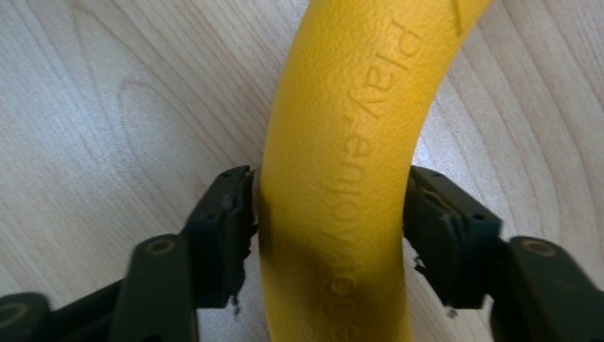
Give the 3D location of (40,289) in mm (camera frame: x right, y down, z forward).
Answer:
(-96, 44, 114)

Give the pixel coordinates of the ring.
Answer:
(342, 143)

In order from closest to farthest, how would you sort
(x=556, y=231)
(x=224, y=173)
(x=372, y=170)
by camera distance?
(x=372, y=170) → (x=224, y=173) → (x=556, y=231)

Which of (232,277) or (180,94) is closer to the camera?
(232,277)

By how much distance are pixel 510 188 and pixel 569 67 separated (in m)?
0.045

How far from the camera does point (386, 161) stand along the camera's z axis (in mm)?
63

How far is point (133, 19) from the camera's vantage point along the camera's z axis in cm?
10.2

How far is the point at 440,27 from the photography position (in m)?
0.069

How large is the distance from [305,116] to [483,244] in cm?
4.7

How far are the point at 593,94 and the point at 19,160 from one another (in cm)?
20.1

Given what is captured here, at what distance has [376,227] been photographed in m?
0.065

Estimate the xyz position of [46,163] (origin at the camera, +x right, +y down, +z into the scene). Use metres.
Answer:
(-0.089, -0.003, 0.107)

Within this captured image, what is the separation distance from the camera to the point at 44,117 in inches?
4.14

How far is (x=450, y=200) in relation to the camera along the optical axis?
0.070 m

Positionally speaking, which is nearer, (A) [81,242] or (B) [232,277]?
(B) [232,277]

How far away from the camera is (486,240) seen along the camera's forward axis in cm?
6.3

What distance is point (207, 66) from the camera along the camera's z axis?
0.104 meters

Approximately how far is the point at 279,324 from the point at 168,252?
0.031 metres
